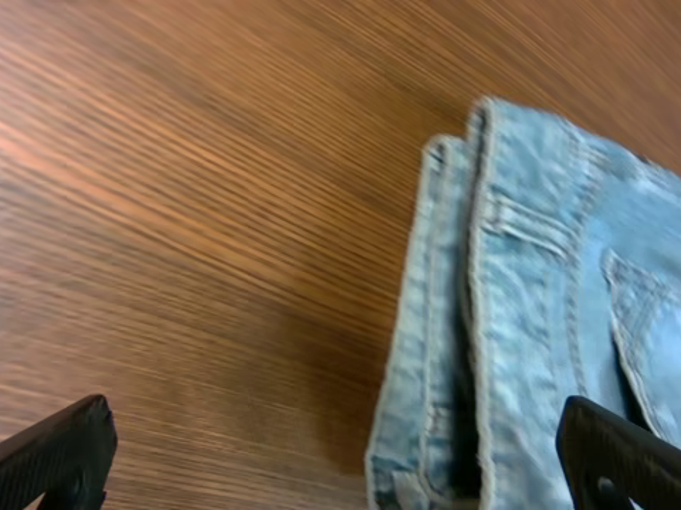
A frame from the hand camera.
Straight-line distance, the surface at (x=501, y=63) to the surface at (x=461, y=40): 1.0 inches.
Measured from the camera, the surface at (x=231, y=369) is 6.3 inches away.
From the viewpoint of this photo, the surface at (x=437, y=162) is 7.8 inches away.
